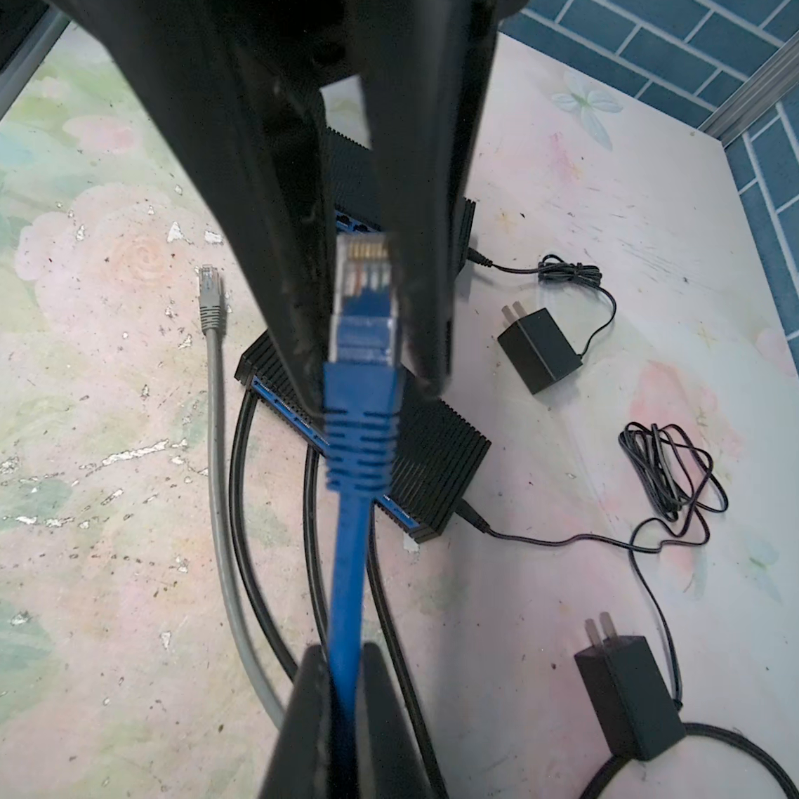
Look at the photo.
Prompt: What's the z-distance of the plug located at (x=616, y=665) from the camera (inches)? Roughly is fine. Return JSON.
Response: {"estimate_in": 10}

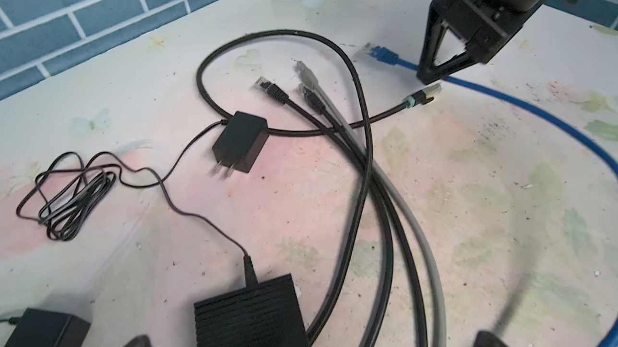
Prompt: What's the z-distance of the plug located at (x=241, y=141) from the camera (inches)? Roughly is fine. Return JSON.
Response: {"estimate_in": 12}

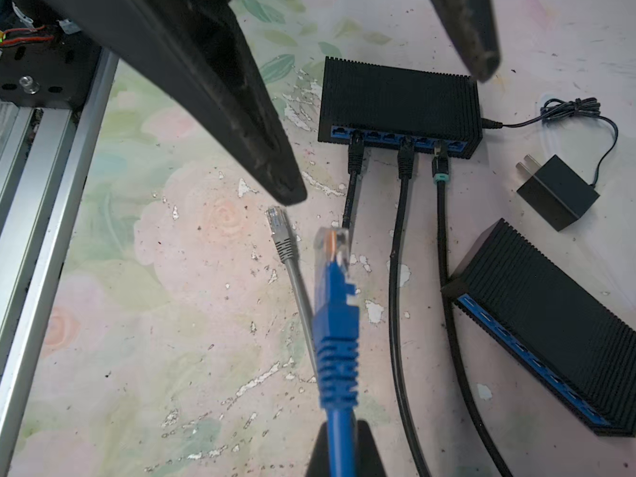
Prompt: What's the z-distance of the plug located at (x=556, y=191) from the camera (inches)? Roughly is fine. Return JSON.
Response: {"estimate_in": 10}

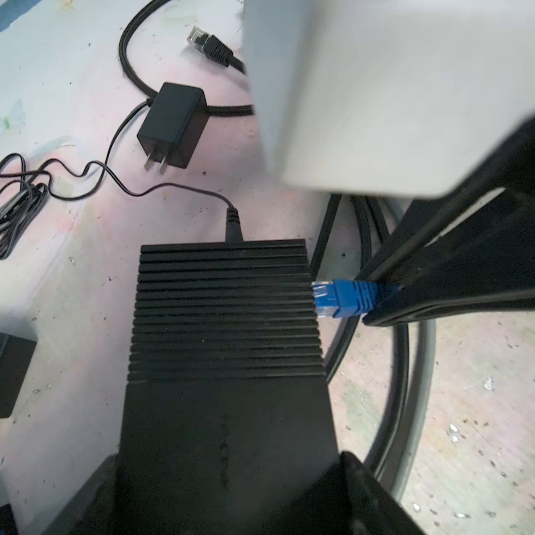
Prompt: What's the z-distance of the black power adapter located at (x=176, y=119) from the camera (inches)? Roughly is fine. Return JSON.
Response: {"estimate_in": 9}

